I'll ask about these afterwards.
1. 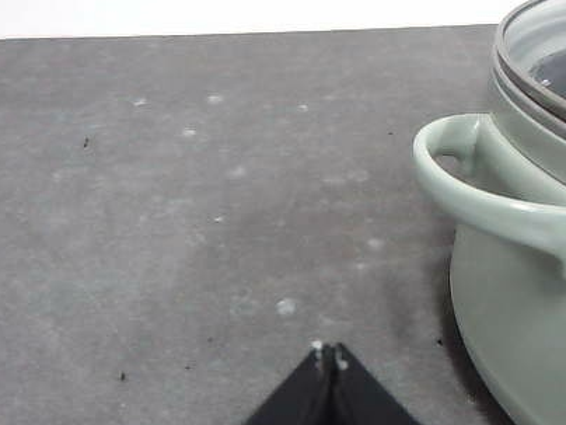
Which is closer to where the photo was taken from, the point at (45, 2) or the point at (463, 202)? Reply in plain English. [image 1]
It's the point at (463, 202).
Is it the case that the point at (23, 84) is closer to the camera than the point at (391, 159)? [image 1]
no
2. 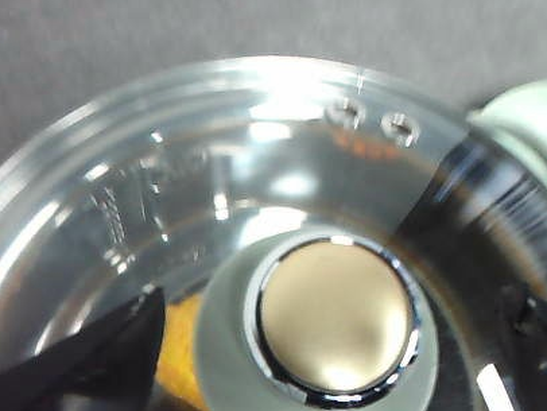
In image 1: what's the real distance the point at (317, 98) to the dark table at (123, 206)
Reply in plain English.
Somewhere around 0.219 m.
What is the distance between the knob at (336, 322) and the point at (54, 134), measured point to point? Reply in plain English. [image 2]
Around 0.138 m, point to point.
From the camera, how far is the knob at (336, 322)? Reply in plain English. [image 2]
Roughly 0.157 m from the viewpoint.
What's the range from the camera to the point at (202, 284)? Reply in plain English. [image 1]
About 0.347 m from the camera.
